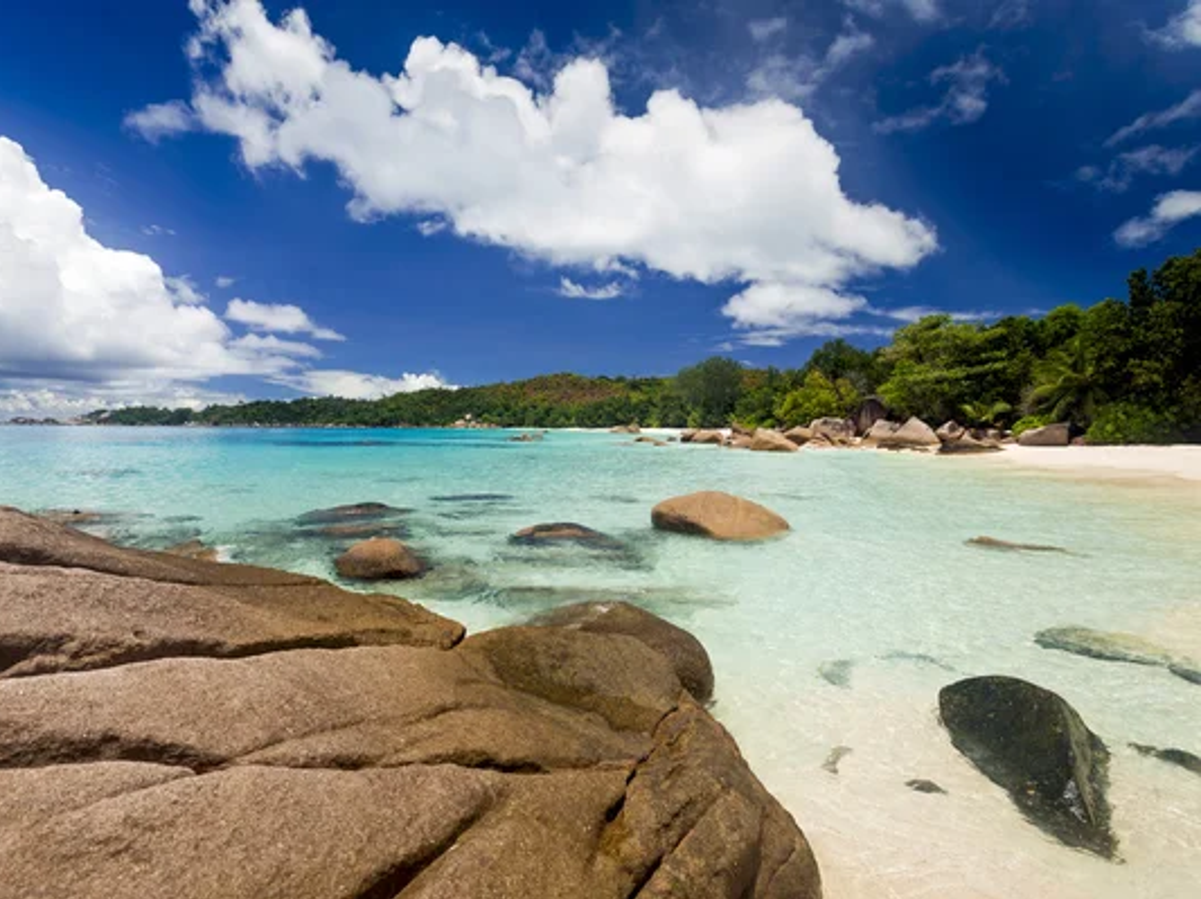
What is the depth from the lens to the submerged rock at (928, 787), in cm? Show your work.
Opposite edges: (906, 786), (946, 790)
Real size across the view ≈ 33.2 cm
Size in the image = √((946 - 906)² + (790 - 786)²) = 40 px
Focal length ≈ 580 px
Depth = focal length × real size / size in the image = 580 × 33.2 / 40 = 481.4 cm
